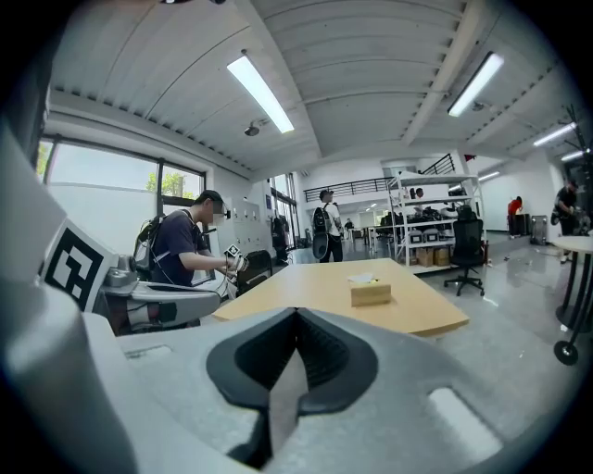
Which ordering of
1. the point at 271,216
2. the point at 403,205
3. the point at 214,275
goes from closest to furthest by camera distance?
1. the point at 403,205
2. the point at 214,275
3. the point at 271,216

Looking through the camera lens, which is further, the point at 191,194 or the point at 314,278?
the point at 191,194

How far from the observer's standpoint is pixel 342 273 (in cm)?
96.3

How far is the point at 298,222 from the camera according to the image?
17.701ft

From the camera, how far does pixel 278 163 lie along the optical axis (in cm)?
300.9

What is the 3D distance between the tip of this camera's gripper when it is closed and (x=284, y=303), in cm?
57.9

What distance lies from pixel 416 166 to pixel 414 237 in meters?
4.753

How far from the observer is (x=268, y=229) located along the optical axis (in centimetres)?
392.0

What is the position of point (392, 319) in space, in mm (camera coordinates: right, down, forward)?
(307, 267, 367)

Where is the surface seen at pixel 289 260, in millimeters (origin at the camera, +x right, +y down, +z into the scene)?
(-240, 625, 3807)

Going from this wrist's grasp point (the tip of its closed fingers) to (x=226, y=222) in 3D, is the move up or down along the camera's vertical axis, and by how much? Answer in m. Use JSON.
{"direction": "up", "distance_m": 0.311}

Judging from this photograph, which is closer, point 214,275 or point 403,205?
point 403,205

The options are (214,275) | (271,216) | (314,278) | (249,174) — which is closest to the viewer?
(314,278)

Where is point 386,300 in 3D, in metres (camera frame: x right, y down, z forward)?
(0.343, 0.243, 0.463)

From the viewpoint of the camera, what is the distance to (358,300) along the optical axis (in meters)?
0.486

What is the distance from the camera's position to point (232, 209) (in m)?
2.132

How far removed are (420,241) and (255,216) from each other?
313.9cm

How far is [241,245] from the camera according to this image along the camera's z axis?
7.460 ft

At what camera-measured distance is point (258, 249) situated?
8.858 feet

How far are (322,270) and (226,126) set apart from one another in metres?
2.387

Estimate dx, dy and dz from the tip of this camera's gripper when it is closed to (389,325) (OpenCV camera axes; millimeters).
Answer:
(289, 218, 239)

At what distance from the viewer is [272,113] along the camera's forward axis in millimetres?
1260

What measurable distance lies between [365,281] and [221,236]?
7.701ft

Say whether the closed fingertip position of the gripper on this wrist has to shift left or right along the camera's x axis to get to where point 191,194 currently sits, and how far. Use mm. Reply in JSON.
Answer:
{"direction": "left", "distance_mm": 1949}

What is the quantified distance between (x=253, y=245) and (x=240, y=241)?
1.166 ft

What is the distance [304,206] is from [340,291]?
192.05 inches
